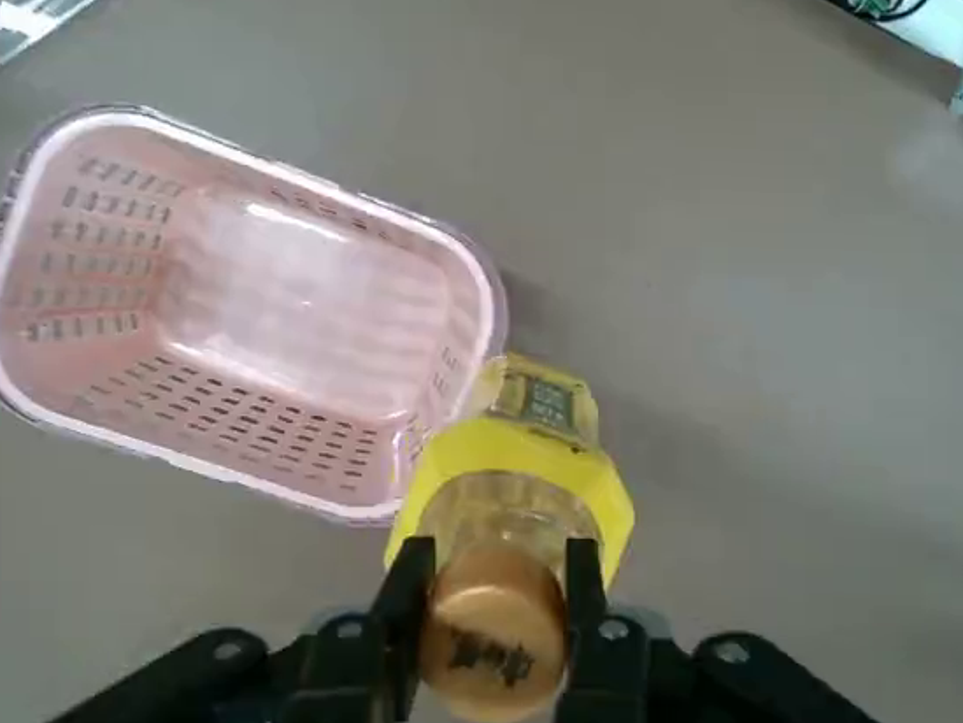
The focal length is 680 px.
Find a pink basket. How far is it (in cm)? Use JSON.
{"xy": [213, 311], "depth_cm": 56.7}
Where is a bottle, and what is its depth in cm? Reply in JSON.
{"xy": [518, 478], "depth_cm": 17.1}
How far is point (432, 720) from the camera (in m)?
0.65
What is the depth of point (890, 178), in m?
0.64
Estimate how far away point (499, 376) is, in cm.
27.4
